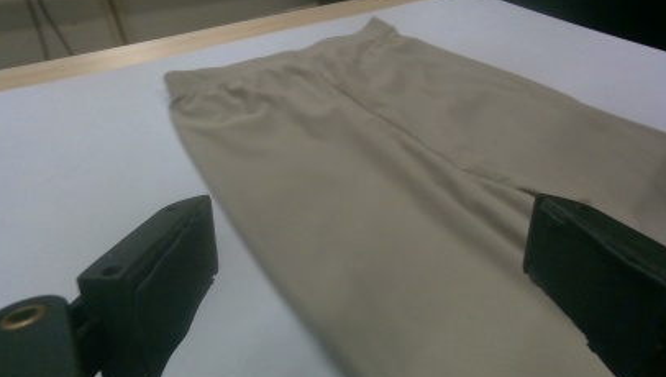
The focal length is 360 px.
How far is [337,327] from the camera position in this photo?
16.7cm

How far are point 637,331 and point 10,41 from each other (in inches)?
59.66

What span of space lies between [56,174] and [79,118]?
0.207 ft

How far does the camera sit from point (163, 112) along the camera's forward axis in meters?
0.282

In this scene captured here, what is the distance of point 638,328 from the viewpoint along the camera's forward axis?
0.062m

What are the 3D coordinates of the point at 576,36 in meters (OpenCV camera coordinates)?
(0.316, -0.197, 0.458)

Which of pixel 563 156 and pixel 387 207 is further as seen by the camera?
pixel 563 156

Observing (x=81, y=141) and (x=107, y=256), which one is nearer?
(x=107, y=256)

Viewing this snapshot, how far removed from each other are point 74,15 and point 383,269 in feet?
4.678

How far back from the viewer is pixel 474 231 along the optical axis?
0.691ft

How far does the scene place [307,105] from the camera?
0.290m

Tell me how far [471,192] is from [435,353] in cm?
10.7

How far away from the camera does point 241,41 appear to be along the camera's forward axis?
38.6cm

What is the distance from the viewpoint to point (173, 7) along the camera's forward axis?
53.13 inches

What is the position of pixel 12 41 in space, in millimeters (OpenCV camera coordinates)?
(-971, -445, 1074)

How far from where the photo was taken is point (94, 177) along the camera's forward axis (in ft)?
0.741

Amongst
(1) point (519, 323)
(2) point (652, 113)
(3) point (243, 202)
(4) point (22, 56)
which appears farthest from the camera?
(4) point (22, 56)

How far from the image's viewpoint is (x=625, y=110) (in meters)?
0.334

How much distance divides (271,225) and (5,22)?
1.346 meters

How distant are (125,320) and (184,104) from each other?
25.3 centimetres

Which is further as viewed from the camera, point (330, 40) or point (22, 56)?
point (22, 56)

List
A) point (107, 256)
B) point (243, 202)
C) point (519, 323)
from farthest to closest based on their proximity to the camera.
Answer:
point (243, 202)
point (519, 323)
point (107, 256)

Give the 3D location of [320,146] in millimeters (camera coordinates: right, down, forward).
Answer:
(-9, -30, 259)
